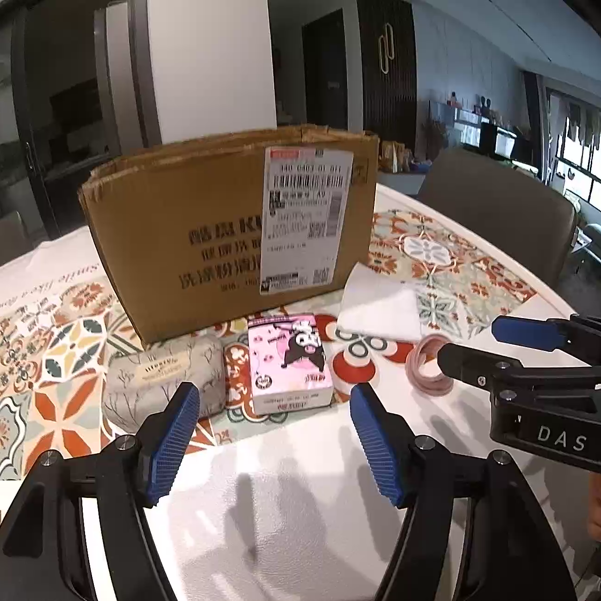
Pulling the cardboard box at <176, 216> to centre it in the picture: is the trailing edge its right or left side? -> Left
If you read the photo like a line of English text, does the patterned floral cloth at <37, 374> come after or before the middle? -> Before
